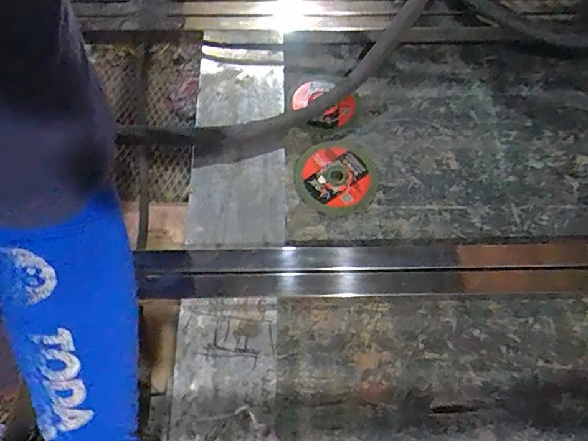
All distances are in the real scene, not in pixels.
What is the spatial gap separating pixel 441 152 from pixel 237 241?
0.952ft

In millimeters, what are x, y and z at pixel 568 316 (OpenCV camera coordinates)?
(304, 107, 510)

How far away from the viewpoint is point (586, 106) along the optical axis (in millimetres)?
659

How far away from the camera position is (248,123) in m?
0.59

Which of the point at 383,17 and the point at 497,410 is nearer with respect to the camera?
the point at 497,410

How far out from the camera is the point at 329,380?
46.2 centimetres

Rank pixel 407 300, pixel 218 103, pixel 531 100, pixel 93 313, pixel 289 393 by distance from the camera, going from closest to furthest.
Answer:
1. pixel 93 313
2. pixel 289 393
3. pixel 407 300
4. pixel 218 103
5. pixel 531 100

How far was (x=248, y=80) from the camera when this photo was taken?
60.8 cm

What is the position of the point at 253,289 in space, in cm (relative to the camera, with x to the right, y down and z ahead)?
(-4.1, 7.0, 46.7)

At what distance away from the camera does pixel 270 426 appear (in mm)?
441

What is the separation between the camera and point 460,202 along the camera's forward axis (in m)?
0.57

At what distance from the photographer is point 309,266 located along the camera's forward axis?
0.47 metres

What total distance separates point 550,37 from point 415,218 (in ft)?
1.12

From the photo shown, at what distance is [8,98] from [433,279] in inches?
15.57

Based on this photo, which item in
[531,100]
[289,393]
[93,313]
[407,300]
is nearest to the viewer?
[93,313]

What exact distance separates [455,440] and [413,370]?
2.90 inches

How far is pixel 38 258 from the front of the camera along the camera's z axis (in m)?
0.31

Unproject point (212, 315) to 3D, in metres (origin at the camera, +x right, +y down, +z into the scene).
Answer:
(-0.086, 0.099, 0.481)

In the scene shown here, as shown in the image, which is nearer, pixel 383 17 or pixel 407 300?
pixel 407 300

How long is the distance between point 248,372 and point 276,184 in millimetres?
214

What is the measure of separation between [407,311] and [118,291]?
0.30 m

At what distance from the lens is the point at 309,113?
23.11 inches
